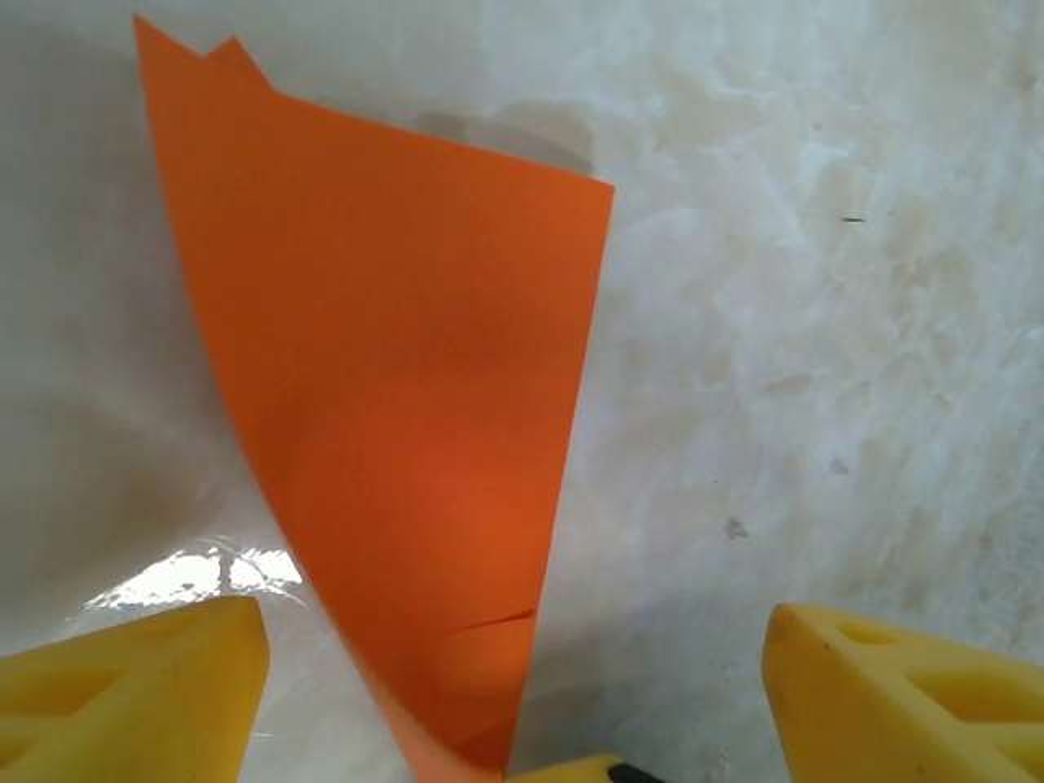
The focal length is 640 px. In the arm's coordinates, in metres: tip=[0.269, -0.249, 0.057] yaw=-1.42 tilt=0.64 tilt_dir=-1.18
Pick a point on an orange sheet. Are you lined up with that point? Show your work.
Orange sheet: pixel (393, 284)
Spot straight below the gripper: (395, 521)
Gap right in the image ≈ 0.003 m
Gap up in the image ≈ 0.045 m
Image right, in the arm's axes = (cos(yaw), sin(yaw)) = (cos(-1.42), sin(-1.42)) = (0.150, -0.989)
Image up, in the arm's axes = (-sin(yaw), cos(yaw)) = (0.989, 0.150)
Move = gap right · image right + gap up · image up = 0.003 · (0.150, -0.989) + 0.045 · (0.989, 0.150) = (0.045, 0.004) m
Goal = tip + move = (0.269, -0.249) + (0.045, 0.004) = (0.314, -0.245) m
Distance to move = √(0.045² + 0.004²) = 0.045 m
Lined up (within 0.02 m)? 0.045 ≥ 0.02, so no
